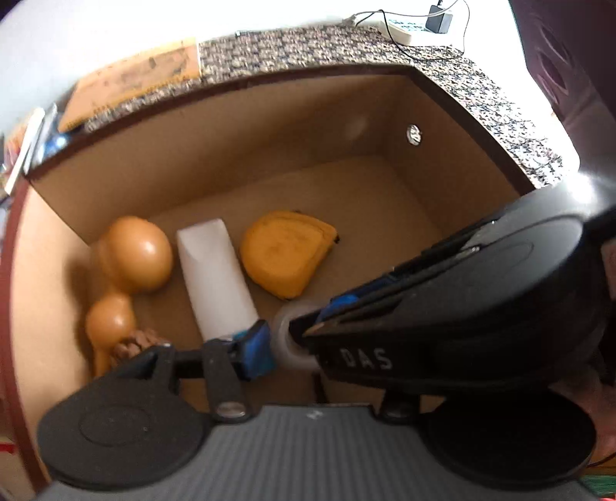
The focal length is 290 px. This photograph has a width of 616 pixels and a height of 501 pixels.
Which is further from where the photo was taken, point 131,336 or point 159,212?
point 159,212

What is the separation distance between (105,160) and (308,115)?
0.155 metres

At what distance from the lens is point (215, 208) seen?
0.751 feet

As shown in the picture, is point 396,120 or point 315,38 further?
point 315,38

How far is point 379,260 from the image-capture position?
0.222 metres

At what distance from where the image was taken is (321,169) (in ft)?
0.848

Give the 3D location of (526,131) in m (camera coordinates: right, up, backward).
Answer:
(0.354, 0.210, -0.355)

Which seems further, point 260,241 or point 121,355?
point 260,241

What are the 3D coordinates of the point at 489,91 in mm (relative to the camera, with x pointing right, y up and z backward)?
(320, 305, -397)

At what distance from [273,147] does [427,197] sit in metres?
0.139

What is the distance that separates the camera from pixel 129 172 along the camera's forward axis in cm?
16.9

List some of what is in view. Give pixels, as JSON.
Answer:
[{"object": "tape roll", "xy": [287, 342]}]

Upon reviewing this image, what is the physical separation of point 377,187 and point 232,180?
129 mm

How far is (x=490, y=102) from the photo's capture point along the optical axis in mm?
375

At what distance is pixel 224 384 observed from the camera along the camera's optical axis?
70 millimetres

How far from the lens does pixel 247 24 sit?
1.314ft

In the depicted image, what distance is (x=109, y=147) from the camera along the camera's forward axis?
0.143 m

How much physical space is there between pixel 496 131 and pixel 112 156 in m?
0.461
